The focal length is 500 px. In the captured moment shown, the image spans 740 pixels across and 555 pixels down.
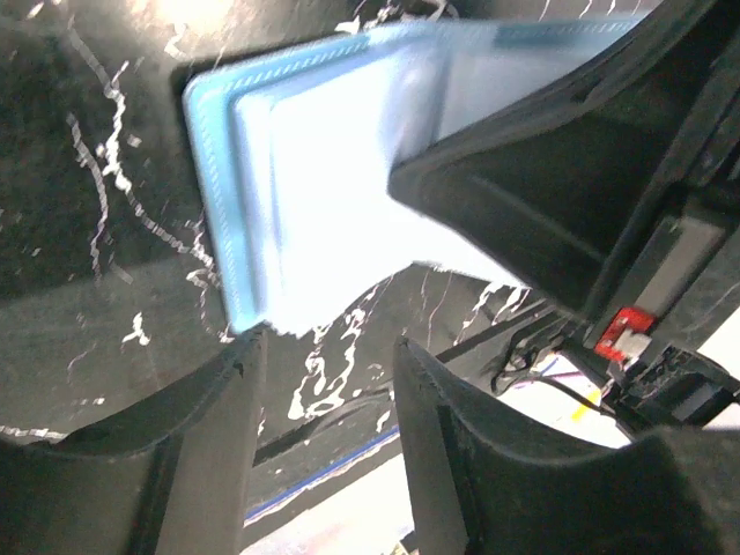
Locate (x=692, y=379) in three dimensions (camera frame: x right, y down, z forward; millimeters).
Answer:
(247, 79, 398)

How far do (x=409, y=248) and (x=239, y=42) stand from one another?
11.4 centimetres

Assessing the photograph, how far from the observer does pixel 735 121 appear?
0.335 feet

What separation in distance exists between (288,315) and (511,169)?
3.93 inches

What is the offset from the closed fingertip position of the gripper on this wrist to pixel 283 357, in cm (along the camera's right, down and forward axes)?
(-2.9, 1.9, 9.0)

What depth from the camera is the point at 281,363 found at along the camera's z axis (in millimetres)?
239

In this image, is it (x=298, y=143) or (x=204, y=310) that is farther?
(x=204, y=310)

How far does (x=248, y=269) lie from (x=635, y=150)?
0.123 metres

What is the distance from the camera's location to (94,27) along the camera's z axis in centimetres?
10.5

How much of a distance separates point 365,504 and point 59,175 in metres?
0.466

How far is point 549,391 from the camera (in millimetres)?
590

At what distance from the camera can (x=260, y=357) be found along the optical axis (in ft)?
0.460

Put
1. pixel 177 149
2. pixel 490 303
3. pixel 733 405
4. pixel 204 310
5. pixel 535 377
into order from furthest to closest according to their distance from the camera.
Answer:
pixel 535 377 → pixel 733 405 → pixel 490 303 → pixel 204 310 → pixel 177 149

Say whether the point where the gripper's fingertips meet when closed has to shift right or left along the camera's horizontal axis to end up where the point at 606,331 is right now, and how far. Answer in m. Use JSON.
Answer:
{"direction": "right", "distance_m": 0.076}

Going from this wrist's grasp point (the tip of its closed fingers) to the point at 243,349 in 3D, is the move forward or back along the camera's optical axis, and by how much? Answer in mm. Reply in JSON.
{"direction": "back", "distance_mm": 28}

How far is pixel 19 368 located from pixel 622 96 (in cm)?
18.4

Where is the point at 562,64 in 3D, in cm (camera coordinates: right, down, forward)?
(6.2, -6.9, 16.7)

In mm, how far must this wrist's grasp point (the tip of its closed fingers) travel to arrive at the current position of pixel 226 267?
50

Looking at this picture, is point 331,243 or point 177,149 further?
point 331,243

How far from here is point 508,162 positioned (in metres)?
0.151

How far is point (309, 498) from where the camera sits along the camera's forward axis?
0.392 meters

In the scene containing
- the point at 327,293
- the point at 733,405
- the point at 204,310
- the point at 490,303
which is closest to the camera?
the point at 204,310

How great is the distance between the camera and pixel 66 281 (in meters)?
0.140

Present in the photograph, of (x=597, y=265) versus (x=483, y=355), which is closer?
(x=597, y=265)

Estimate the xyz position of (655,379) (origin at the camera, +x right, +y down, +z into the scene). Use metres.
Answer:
(0.228, 0.082, 0.414)

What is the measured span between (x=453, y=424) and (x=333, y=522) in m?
0.453

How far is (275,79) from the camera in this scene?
0.135m
